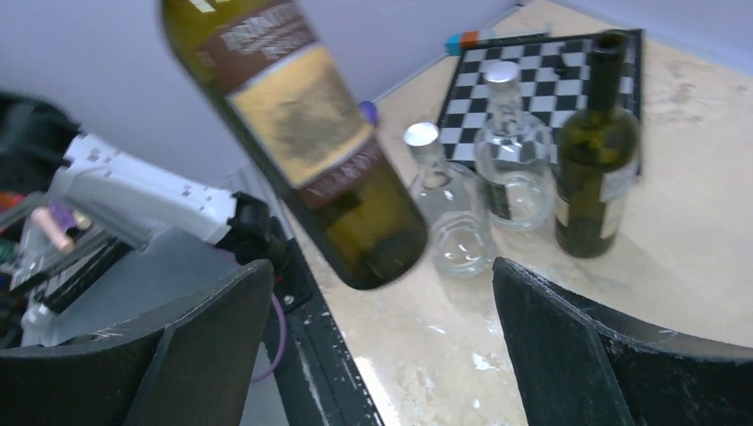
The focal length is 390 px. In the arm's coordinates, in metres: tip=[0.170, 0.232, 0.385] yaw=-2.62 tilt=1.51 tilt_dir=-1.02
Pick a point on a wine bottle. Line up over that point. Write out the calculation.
Wine bottle: at (255, 58)
Going straight down, the gripper lands: below the picture
Gap right in the picture ≈ -0.045 m
Gap up in the picture ≈ 0.107 m
Picture right, in the arm's axes = (cos(yaw), sin(yaw)) = (cos(-2.62), sin(-2.62)) = (-0.867, -0.498)
Picture up, in the arm's axes = (-sin(yaw), cos(yaw)) = (0.498, -0.867)
Move = gap right · picture right + gap up · picture up = -0.045 · (-0.867, -0.498) + 0.107 · (0.498, -0.867) = (0.092, -0.070) m
Target = tip + move = (0.170, 0.232) + (0.092, -0.070) = (0.262, 0.162) m
Length of the move = √(0.092² + (-0.070)²) = 0.116 m
Already lined up (within 0.02 m)? 0.116 ≥ 0.02, so no
